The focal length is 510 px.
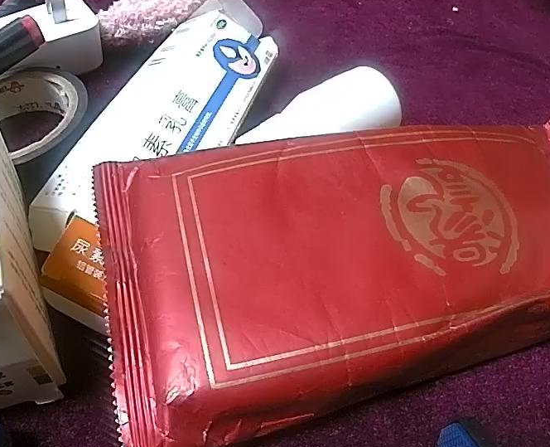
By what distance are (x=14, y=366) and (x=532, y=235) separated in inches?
5.15

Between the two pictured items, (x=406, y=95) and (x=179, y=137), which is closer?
(x=179, y=137)

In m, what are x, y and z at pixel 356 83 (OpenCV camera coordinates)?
(0.027, -0.045, 0.160)

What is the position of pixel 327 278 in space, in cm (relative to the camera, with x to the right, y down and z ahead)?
(1.1, 1.2, 11.0)

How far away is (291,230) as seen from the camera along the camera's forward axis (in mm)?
117

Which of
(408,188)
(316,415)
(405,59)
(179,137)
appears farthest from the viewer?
(405,59)

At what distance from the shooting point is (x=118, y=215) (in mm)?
122

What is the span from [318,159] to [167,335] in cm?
5.9

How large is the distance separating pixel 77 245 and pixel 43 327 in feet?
0.085

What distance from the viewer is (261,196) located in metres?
0.122

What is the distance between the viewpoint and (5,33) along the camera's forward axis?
0.502 ft

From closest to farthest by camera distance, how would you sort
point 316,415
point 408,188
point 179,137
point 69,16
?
point 316,415
point 408,188
point 179,137
point 69,16

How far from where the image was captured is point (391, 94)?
0.520ft

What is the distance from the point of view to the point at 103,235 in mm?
120

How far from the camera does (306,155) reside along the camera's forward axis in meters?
0.131

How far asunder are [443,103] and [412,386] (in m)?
0.130

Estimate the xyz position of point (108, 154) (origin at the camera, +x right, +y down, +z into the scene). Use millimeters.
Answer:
(-48, -21, 142)

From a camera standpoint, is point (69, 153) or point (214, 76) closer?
point (69, 153)

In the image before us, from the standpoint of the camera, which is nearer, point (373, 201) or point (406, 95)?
point (373, 201)

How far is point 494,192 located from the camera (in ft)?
0.429

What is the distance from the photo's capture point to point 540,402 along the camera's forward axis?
0.389 feet

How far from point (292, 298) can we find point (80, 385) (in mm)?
56

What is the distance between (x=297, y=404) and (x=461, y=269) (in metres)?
0.050
